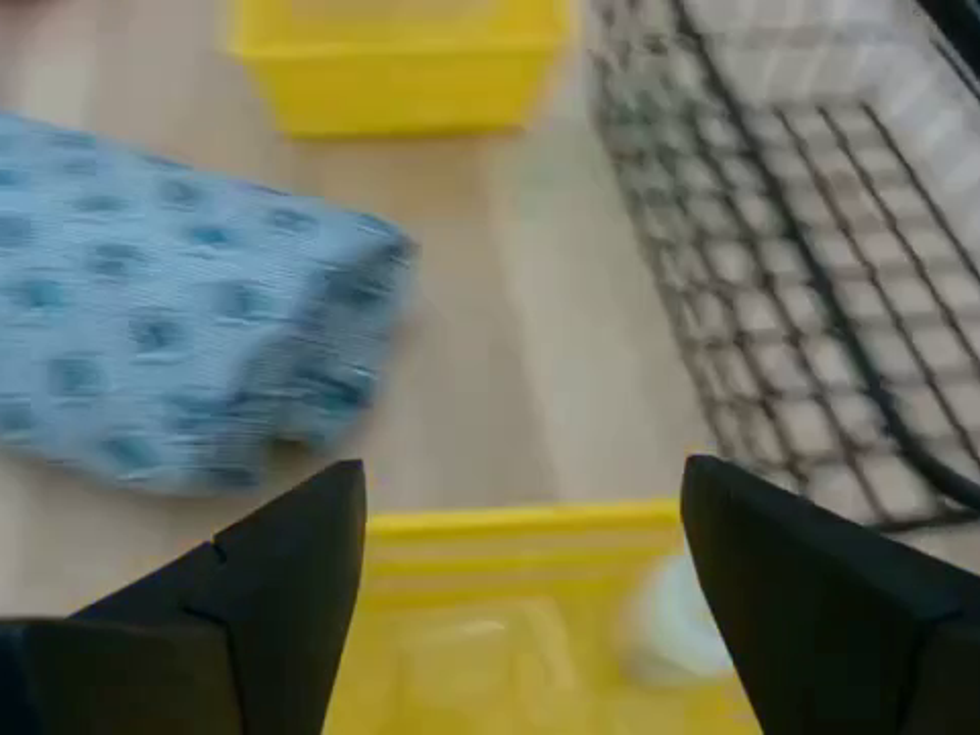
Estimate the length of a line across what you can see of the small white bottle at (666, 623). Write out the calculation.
Actual size ≈ 3.1 cm
Endpoints: (649, 577), (689, 682)
Size in the image = sqrt((689 - 649)^2 + (682 - 577)^2) = 112 px
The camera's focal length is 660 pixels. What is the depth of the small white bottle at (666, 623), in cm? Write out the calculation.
Distance from the camera = focal length * actual size / size in the image = 660 * 3.1 / 112 = 18.3 cm
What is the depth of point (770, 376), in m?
0.275
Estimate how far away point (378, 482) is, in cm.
24.6
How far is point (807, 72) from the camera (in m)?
0.382
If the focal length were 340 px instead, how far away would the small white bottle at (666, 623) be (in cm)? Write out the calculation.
Distance from the camera = focal length * actual size / size in the image = 340 * 3.1 / 112 = 9.4 cm
